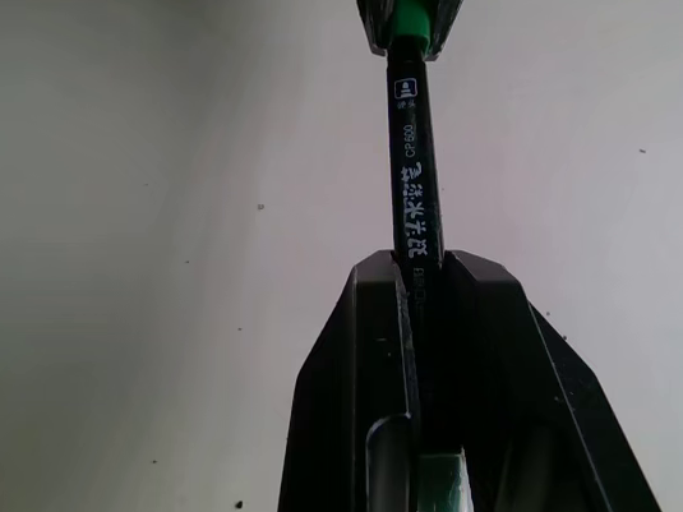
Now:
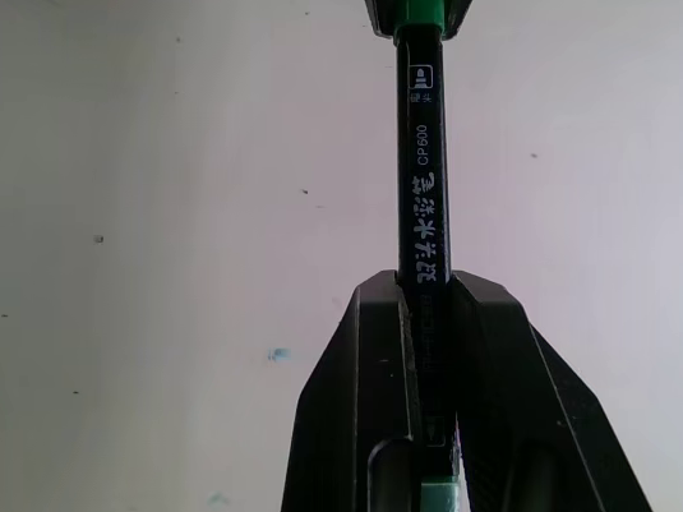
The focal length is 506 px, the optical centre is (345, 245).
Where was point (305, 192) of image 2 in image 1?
hidden
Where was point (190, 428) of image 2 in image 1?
hidden
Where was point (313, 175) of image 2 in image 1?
hidden
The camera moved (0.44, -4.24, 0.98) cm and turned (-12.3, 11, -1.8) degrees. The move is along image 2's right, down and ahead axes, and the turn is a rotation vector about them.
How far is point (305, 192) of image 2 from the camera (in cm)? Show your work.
In image 1: hidden, so can't triangulate
Depth by eye ≈ 14.9 cm
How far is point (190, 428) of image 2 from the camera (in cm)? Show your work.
In image 1: hidden, so can't triangulate
Depth by eye ≈ 12.7 cm
